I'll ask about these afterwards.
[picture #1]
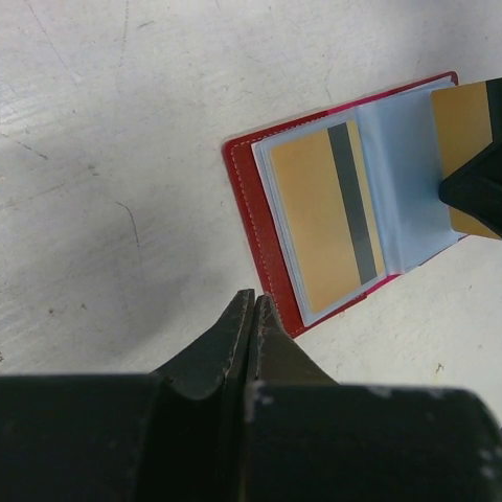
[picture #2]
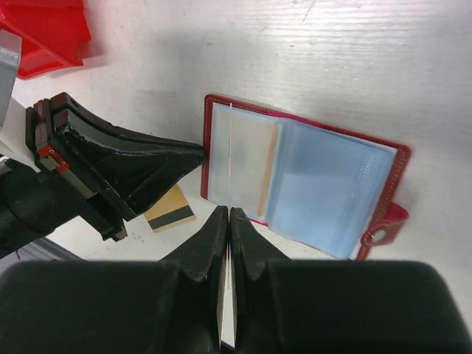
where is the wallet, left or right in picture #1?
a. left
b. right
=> b. right
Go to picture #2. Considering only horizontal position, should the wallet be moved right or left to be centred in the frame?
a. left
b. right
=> a. left
